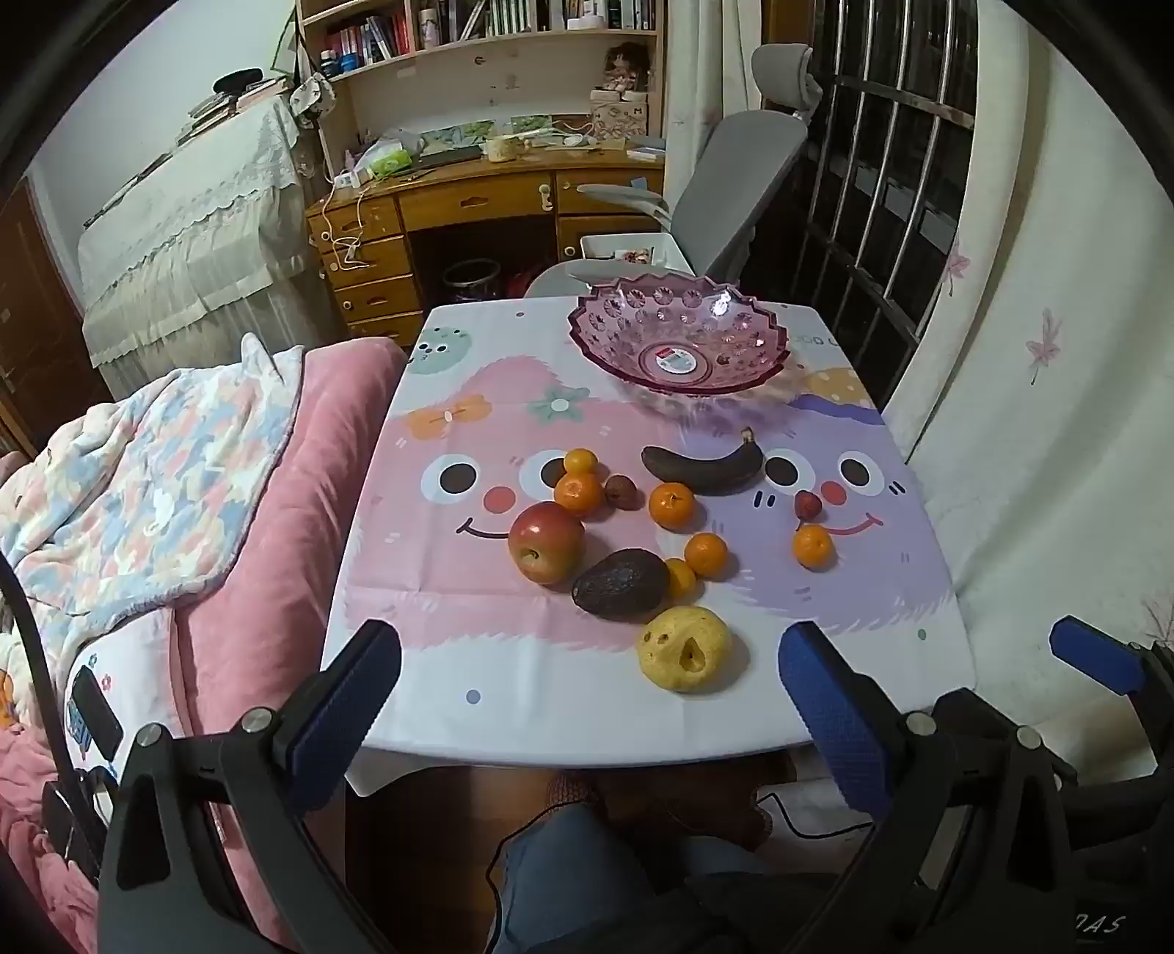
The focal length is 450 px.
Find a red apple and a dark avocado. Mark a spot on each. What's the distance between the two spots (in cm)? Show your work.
Red apple: pixel (544, 534), depth ≈ 36.9 cm
Dark avocado: pixel (625, 584), depth ≈ 35.0 cm
Gap in the image plane ≈ 7.5 cm
Depth gap = 36.9 - 35.0 = 1.9 cm
Total distance = √(gap in the image plane² + depth gap²) = √(7.5² + 1.9²) = 7.7 cm
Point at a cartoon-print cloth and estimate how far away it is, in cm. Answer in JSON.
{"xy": [511, 674], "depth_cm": 36.1}
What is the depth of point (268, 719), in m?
0.065
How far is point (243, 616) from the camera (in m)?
0.511
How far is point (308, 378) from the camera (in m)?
0.811
